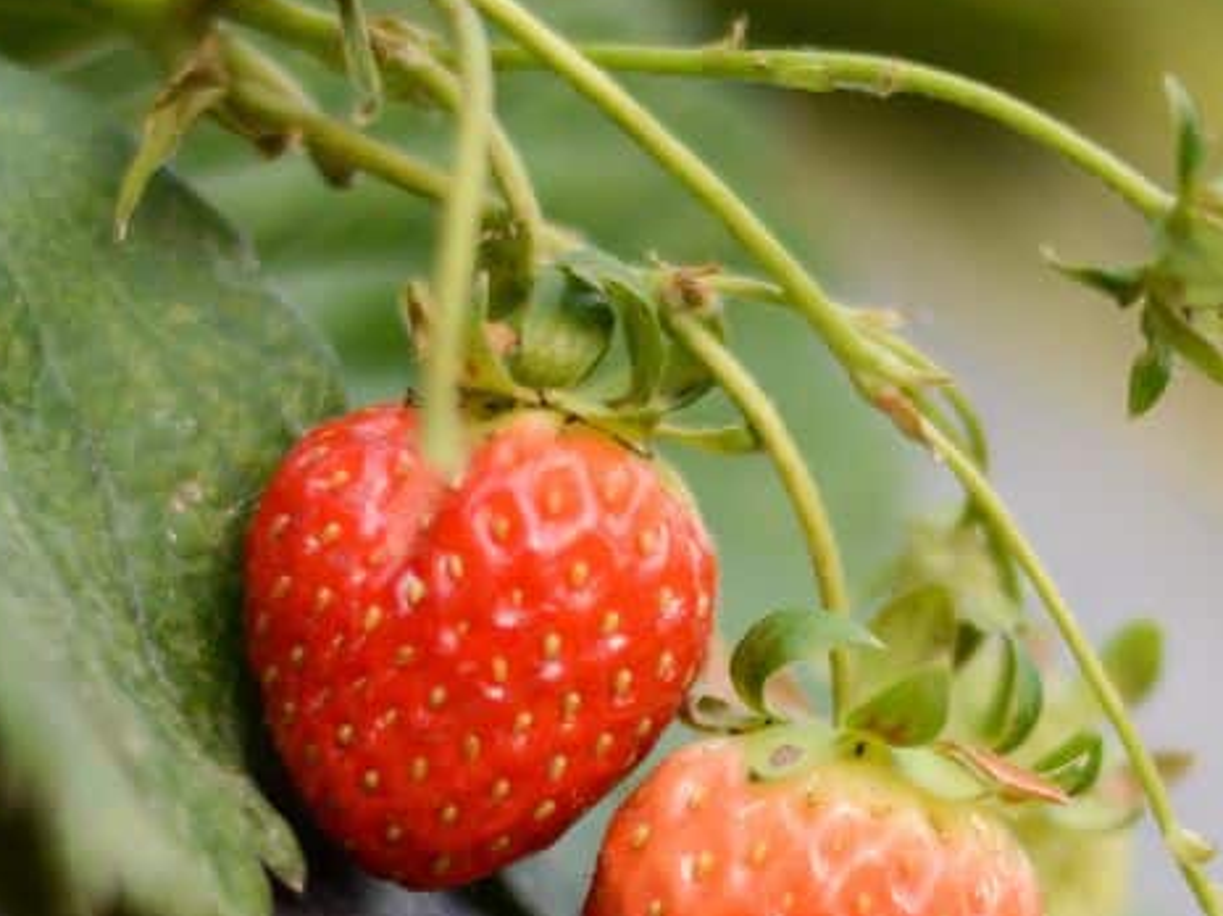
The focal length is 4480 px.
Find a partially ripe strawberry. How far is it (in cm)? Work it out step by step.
Position in the image: (472, 635)
Edges: (287, 775), (666, 477)
Size in the image = √((666 − 287)² + (775 − 477)²) = 482 px
Physical size ≈ 3.1 cm
Distance from the camera = focal length × physical size / size in the image = 4480 × 3.1 / 482 = 28.8 cm
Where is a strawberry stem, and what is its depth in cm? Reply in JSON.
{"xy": [674, 159], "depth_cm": 28.5}
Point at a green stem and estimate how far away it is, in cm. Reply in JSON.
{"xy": [1195, 883], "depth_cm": 29.7}
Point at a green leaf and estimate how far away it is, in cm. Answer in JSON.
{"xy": [19, 419], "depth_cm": 28.0}
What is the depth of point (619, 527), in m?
0.291
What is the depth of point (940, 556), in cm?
31.3
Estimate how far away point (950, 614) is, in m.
0.306
